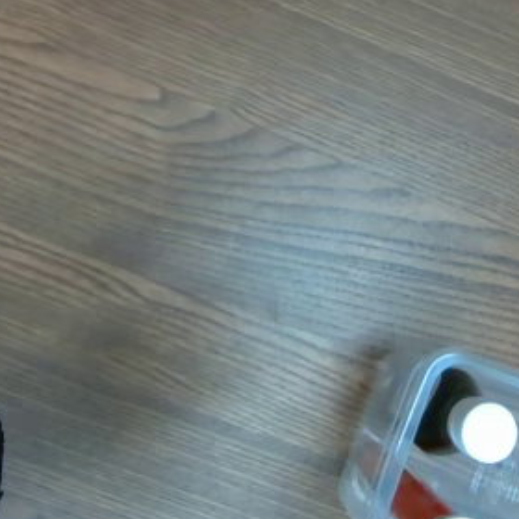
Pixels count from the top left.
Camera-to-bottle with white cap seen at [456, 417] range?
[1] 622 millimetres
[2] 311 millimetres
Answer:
[2]
